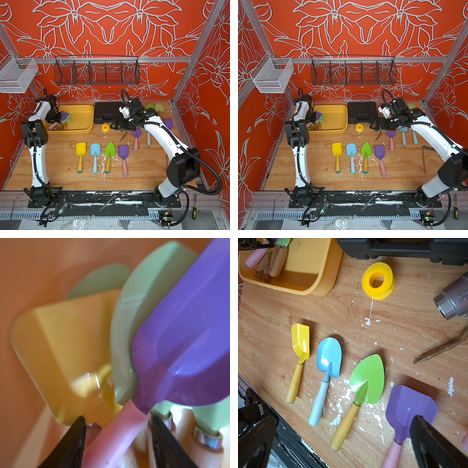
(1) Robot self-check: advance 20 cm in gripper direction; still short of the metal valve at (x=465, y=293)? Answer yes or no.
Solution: No.
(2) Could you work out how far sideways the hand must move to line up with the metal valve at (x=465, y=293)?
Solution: Right by 15.9 cm.
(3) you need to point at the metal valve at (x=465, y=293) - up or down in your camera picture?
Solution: Up.
